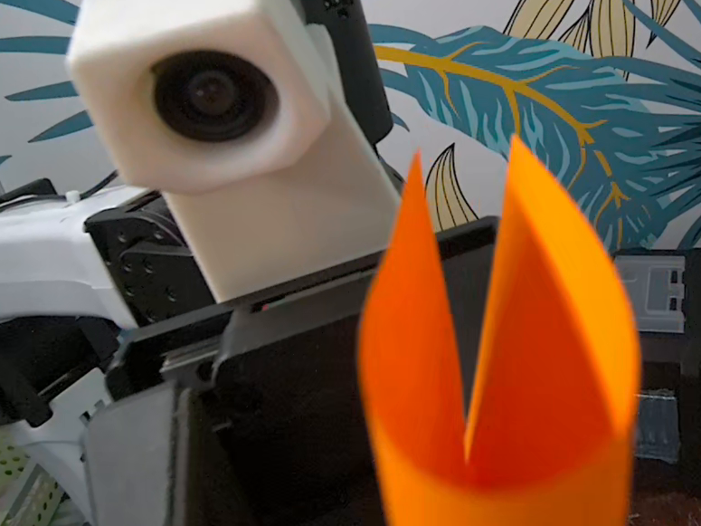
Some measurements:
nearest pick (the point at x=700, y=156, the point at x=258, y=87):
The point at x=258, y=87.
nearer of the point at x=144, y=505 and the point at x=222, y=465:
The point at x=144, y=505.
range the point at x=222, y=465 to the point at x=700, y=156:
70.1 cm.
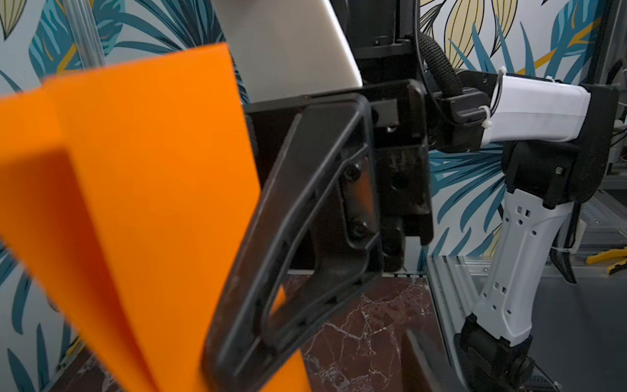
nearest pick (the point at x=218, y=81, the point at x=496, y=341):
The point at x=218, y=81.
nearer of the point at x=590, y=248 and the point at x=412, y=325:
The point at x=412, y=325.
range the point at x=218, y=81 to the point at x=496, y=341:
53.0 cm.
